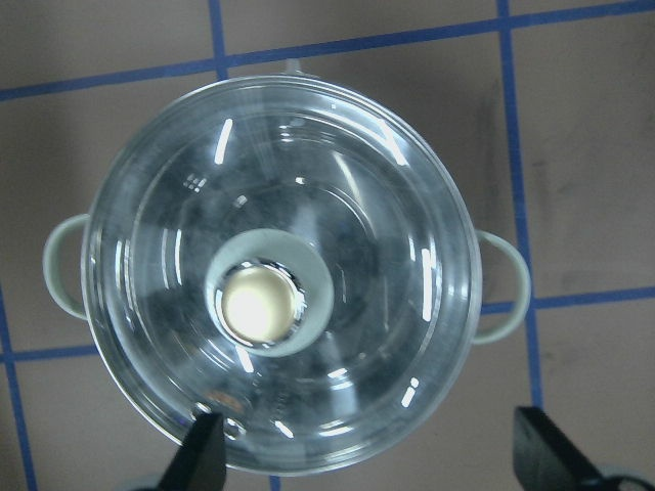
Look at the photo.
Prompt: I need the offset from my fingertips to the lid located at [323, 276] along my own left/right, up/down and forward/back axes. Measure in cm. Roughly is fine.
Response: 2 left, 3 up and 12 forward

